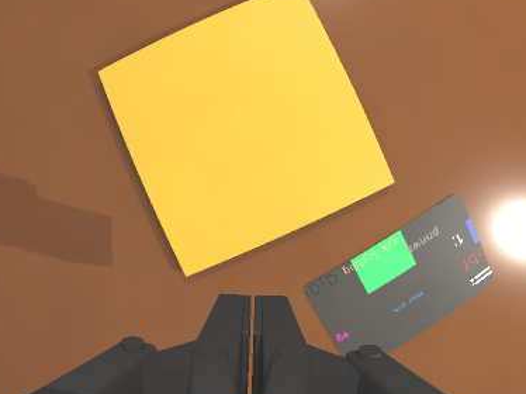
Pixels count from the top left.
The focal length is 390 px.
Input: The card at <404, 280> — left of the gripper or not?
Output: no
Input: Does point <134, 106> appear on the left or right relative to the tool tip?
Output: left
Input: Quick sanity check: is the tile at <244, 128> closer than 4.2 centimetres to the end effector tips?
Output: no
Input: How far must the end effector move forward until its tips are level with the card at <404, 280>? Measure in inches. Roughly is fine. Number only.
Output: 2
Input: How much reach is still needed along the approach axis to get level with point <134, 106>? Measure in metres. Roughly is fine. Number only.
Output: 0.05
